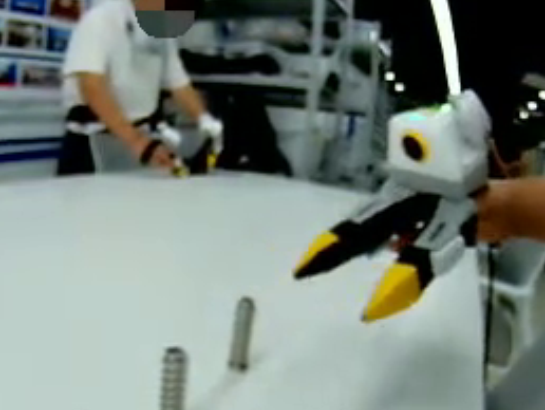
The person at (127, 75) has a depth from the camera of 145.2 centimetres.
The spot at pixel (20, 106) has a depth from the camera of 228.8 centimetres.
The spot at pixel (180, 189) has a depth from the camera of 125.4 centimetres.
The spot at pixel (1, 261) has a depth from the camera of 50.4 centimetres.
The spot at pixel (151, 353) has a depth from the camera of 34.2 centimetres.
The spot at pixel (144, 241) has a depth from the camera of 67.4 centimetres.
